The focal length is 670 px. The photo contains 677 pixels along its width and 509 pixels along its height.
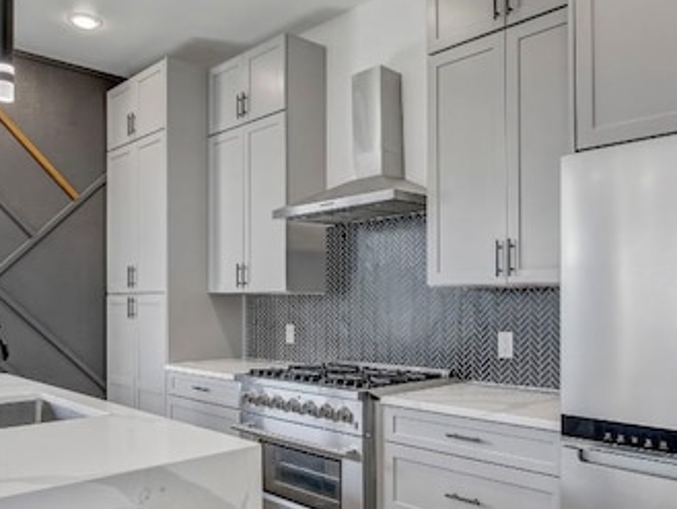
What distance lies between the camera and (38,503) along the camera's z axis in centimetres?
130

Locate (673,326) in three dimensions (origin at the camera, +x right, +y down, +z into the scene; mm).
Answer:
(928, 201, 1814)

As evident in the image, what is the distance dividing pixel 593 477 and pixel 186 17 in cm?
327

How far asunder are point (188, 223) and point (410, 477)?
2.30m

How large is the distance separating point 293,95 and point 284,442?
1930 millimetres

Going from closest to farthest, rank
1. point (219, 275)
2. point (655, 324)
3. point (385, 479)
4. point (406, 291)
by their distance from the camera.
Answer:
point (655, 324)
point (385, 479)
point (406, 291)
point (219, 275)

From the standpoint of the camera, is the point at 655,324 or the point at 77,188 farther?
the point at 77,188

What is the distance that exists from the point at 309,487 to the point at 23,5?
300 cm

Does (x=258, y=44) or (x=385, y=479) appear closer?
(x=385, y=479)

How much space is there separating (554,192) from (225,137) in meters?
2.33

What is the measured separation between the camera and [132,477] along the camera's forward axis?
1420 mm

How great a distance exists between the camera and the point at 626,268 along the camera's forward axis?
6.32 ft

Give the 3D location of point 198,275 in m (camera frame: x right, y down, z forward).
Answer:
(-0.90, 0.14, 4.33)

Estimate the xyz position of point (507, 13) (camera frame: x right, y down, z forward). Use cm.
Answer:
(69, -98, 277)

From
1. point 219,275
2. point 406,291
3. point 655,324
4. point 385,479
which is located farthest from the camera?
point 219,275

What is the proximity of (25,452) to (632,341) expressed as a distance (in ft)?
5.37

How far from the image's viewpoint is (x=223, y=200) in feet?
14.0

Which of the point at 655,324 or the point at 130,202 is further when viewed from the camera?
the point at 130,202

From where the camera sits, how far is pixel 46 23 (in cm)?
403

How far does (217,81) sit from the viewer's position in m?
4.36

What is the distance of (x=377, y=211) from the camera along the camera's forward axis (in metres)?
3.43

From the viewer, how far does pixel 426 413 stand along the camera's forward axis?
2.68 meters

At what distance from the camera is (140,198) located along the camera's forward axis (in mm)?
4446
